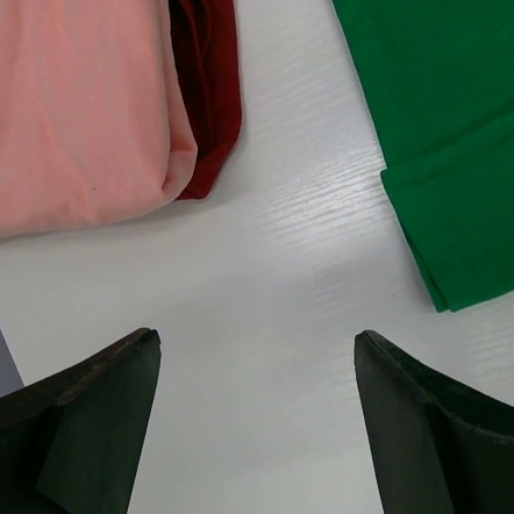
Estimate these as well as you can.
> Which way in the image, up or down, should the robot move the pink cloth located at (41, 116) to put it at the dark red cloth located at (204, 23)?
up
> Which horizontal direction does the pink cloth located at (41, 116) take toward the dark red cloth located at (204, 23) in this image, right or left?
right
